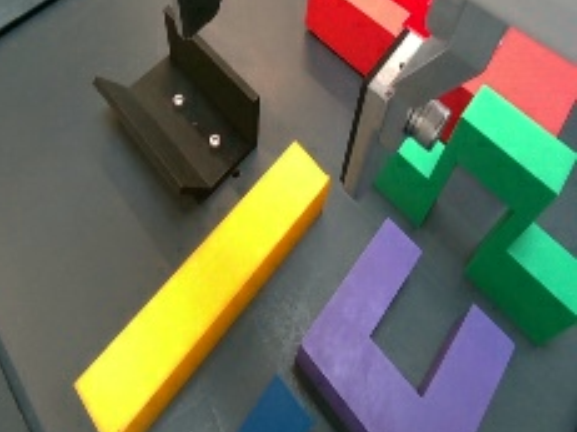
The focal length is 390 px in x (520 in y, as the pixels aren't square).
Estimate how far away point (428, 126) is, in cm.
12.1
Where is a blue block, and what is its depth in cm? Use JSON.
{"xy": [276, 428], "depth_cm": 22.8}
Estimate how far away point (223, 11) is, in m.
0.432
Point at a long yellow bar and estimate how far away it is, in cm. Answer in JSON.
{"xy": [138, 375], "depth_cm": 23.4}
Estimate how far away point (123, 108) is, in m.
0.325
